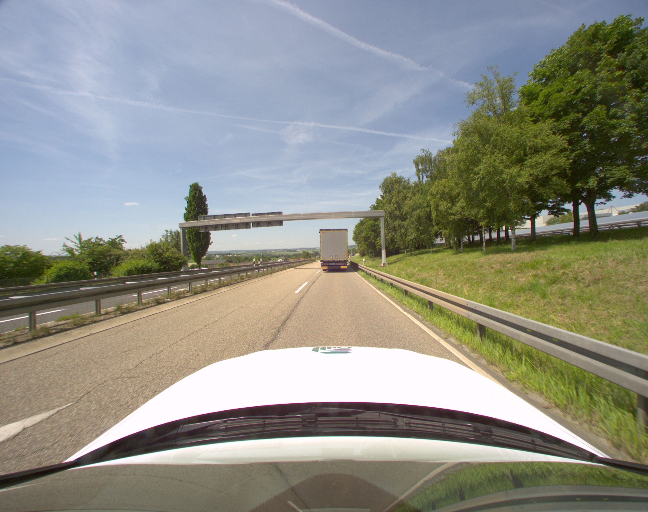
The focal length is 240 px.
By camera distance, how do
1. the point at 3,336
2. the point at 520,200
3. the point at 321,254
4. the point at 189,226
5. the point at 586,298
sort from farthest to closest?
1. the point at 189,226
2. the point at 321,254
3. the point at 520,200
4. the point at 586,298
5. the point at 3,336

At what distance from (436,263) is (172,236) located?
3662 centimetres

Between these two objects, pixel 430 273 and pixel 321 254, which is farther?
pixel 321 254

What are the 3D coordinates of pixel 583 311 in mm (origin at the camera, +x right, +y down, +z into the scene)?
(6100, 1343, 5806)

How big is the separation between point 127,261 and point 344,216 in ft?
73.4

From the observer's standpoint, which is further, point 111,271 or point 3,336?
point 111,271

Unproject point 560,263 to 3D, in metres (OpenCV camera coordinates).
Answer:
(8.37, 0.32, 8.75)

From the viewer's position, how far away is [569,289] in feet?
22.7

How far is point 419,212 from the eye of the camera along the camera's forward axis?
1006 inches

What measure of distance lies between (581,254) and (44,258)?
123ft

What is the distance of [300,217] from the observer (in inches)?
1132

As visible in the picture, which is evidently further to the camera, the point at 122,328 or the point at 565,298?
the point at 565,298

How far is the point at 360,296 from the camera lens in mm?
9014

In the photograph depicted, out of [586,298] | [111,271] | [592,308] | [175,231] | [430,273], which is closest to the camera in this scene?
[592,308]

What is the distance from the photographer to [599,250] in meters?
9.71

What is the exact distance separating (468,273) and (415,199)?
15382mm

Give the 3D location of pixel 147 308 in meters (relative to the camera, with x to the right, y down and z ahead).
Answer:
(-5.23, 1.54, 7.00)

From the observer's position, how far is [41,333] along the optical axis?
4.60m

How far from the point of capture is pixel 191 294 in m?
9.63

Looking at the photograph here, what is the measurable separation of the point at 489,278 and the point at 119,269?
94.6ft

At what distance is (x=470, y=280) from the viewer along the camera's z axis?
457 inches

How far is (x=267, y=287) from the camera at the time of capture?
12.3m

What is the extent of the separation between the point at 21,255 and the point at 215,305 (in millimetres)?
25552
